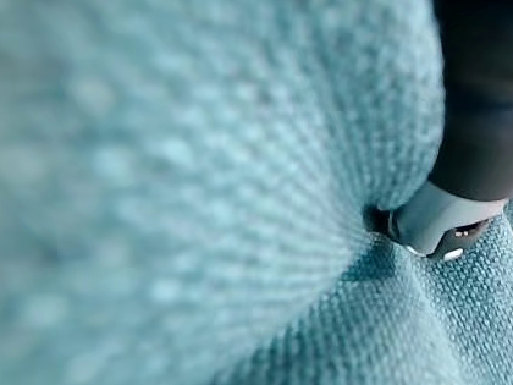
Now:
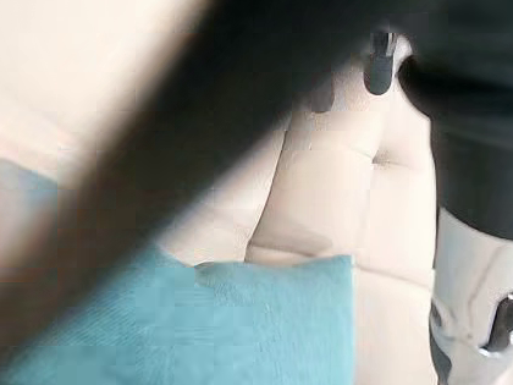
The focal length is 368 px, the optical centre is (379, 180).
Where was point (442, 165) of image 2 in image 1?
on the gripper
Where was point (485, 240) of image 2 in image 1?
on the gripper
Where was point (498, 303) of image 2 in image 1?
on the gripper
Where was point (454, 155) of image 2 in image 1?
on the gripper
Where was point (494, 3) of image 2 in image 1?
on the gripper
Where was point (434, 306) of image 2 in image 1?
on the gripper
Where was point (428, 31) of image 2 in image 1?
on the gripper
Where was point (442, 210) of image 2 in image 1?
on the gripper
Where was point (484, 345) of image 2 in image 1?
on the gripper
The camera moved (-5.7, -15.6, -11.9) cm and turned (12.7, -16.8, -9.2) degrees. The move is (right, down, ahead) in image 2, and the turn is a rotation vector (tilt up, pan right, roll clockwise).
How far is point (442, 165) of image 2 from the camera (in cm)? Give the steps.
Same point in image 1: it moves with the camera, so can't triangulate
Depth ≈ 6.8 cm
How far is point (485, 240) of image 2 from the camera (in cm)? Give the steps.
Same point in image 1: it moves with the camera, so can't triangulate
Depth ≈ 7.1 cm
